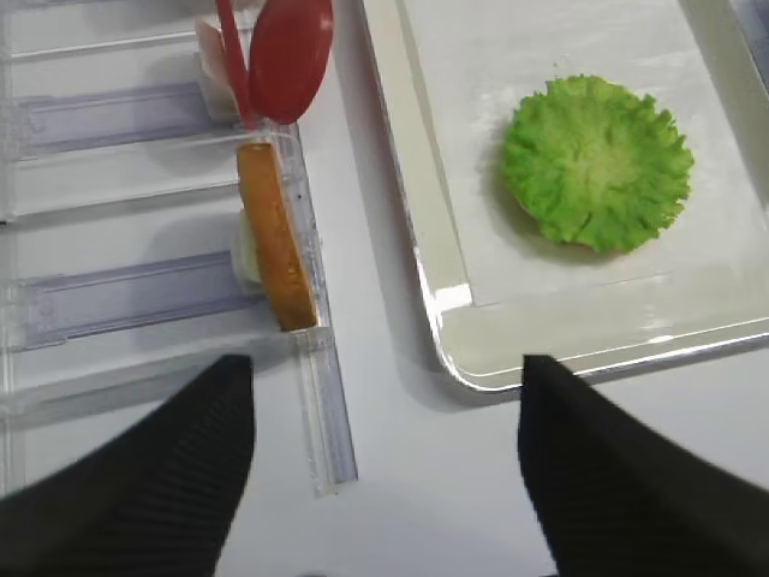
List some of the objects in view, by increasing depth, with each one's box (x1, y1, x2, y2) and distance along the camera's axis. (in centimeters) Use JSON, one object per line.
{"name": "red plastic spoon", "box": [250, 0, 334, 125], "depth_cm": 32.8}
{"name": "green lettuce", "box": [502, 76, 695, 252], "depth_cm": 36.5}
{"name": "white tray", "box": [363, 0, 769, 393], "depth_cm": 39.6}

